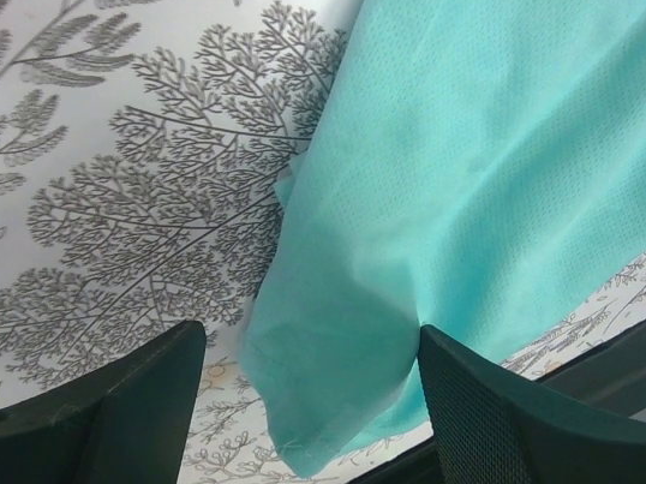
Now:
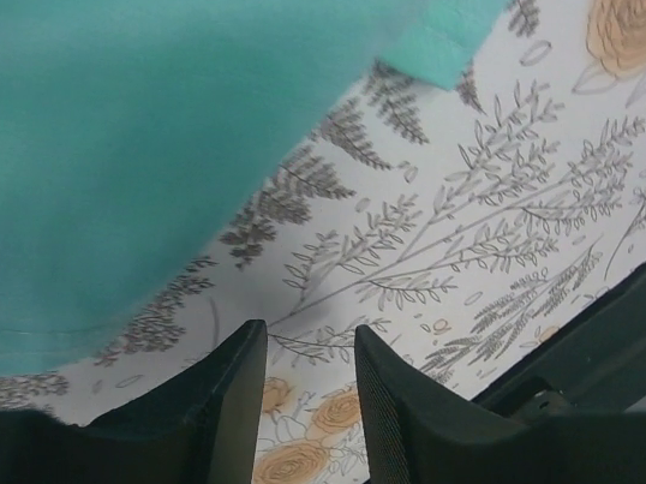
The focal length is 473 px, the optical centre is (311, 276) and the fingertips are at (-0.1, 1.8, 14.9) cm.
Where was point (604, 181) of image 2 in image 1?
[634, 258]
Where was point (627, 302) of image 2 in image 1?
[610, 354]
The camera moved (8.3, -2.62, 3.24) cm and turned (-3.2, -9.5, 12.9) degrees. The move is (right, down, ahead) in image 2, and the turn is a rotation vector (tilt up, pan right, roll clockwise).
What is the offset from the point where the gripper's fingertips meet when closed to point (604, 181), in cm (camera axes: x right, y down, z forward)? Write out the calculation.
Same point in image 1: (634, 258)
Lens distortion: small
Without the rotation = (634, 258) rotated by (3.2, 9.5, -12.9) degrees = (750, 135)
Disparity in x = 750 - 604 = 146 px
Pixels from centre = 750 - 311 = 439 px
Depth = (focal length * move right - pixels from centre * move ahead) / disparity = (473 * 8.3 - 439 * 3.24) / 146 = (3925.9 - 1422.36) / 146 = 2503.54 / 146 = 17.1 cm
Right of the camera ≈ 10.7 cm
Down from the camera ≈ -3.5 cm
From the fingertips = (right, down, depth) - fingertips = (10.7, -3.5, 17.1) - (-0.1, 1.8, 14.9) = (10.8, -5.3, 2.2) cm
Would closing now pinch that exact spot? no
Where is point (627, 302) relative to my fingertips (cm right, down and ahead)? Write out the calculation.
Same point in image 1: (610, 354)
Lens distortion: small
Without the rotation = (610, 354) rotated by (3.2, 9.5, -12.9) degrees = (741, 249)
Disparity in x = 741 - 627 = 114 px
Pixels from centre = 741 - 311 = 430 px
Depth = (focal length * move right - pixels from centre * move ahead) / disparity = (473 * 8.3 - 430 * 3.24) / 114 = (3925.9 - 1393.2) / 114 = 2532.7 / 114 = 22.2 cm
Right of the camera ≈ 15.0 cm
Down from the camera ≈ 1.2 cm
From the fingertips = (right, down, depth) - fingertips = (15.0, 1.2, 22.2) - (-0.1, 1.8, 14.9) = (15.1, -0.6, 7.3) cm
Would closing now pinch that exact spot? no
